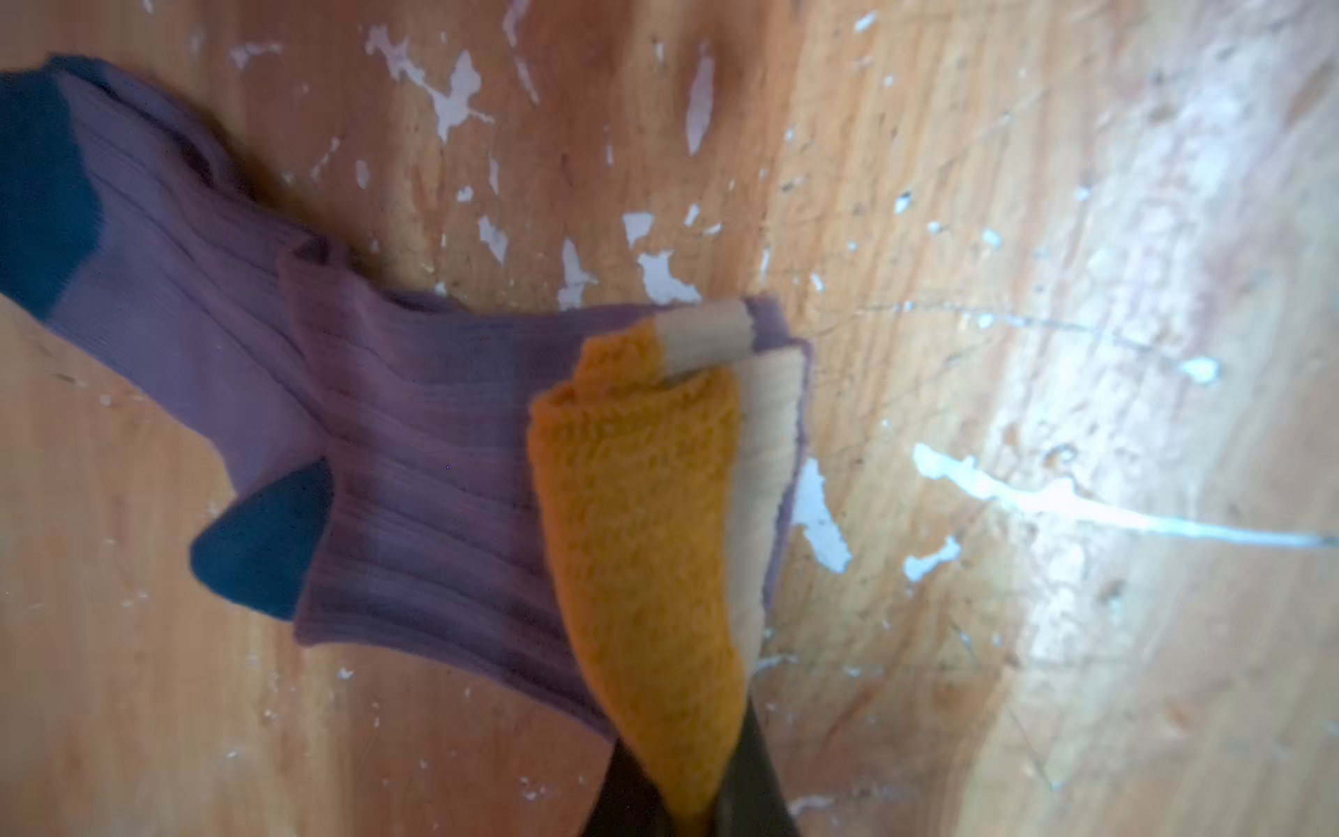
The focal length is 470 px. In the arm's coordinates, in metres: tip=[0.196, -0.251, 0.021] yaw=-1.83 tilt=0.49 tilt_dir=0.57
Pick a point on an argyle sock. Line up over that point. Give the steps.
Argyle sock: pixel (137, 245)
Where the gripper would land: (691, 645)
Gap right in the image ~ -0.177 m
Gap up in the image ~ 0.089 m
Image right, in the arm's axes = (cos(yaw), sin(yaw)) = (cos(-1.83), sin(-1.83)) = (-0.256, -0.967)
Image up, in the arm's axes = (-sin(yaw), cos(yaw)) = (0.967, -0.256)
Move = gap right * image right + gap up * image up = -0.177 * (-0.256, -0.967) + 0.089 * (0.967, -0.256) = (0.131, 0.148) m
Target = tip + move = (0.196, -0.251) + (0.131, 0.148) = (0.327, -0.103) m
Length of the move = sqrt(0.131**2 + 0.148**2) = 0.198 m
Already lined up (within 0.02 m)? 0.198 >= 0.02, so no
